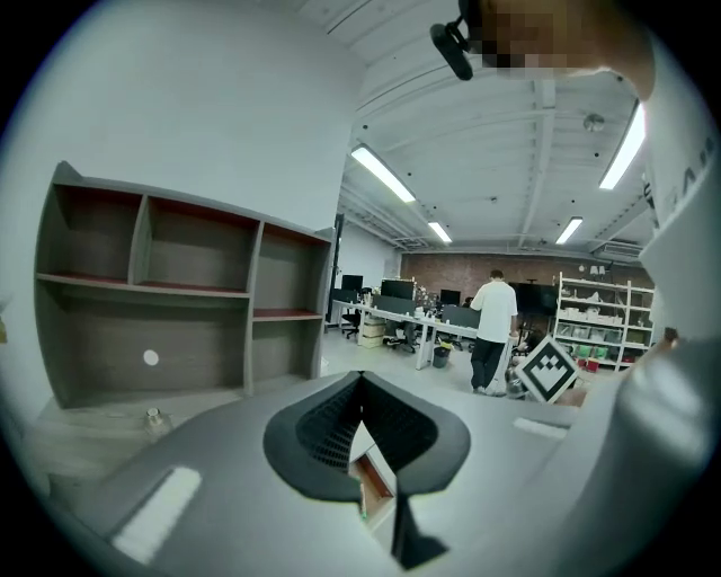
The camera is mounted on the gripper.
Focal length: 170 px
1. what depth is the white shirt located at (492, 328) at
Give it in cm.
about 144.6 centimeters
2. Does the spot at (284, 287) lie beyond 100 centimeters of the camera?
no
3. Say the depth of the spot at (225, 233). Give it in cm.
about 43.0 centimeters
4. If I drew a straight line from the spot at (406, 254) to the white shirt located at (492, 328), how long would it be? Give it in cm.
about 368.0 centimeters
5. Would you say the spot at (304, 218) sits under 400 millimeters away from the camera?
no
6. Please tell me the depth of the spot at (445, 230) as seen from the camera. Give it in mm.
about 2942 millimeters
